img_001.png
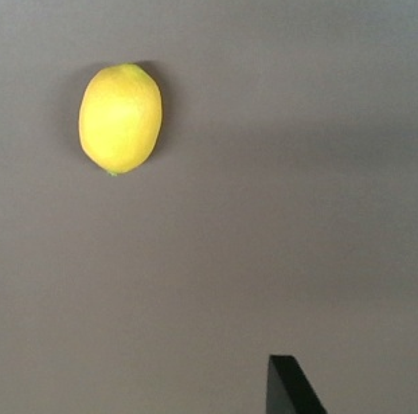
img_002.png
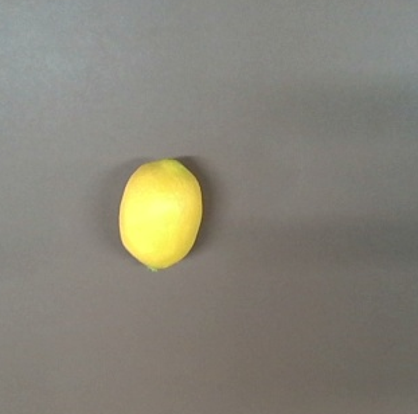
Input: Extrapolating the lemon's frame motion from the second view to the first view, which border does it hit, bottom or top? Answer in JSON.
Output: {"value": "top"}
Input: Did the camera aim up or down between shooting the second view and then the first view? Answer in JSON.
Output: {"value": "down"}
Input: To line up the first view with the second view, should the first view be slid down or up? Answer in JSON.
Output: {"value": "down"}
